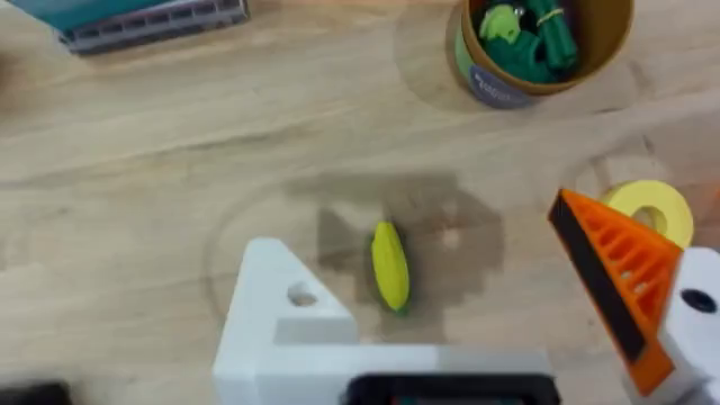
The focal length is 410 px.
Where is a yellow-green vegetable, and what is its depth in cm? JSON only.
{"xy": [389, 262], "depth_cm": 40.0}
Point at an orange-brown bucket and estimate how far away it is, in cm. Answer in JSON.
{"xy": [540, 45], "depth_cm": 40.4}
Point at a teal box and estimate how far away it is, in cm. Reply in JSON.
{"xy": [147, 17], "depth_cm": 42.8}
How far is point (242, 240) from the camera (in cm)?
43.7
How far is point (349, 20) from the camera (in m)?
0.473
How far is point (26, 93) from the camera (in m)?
0.465
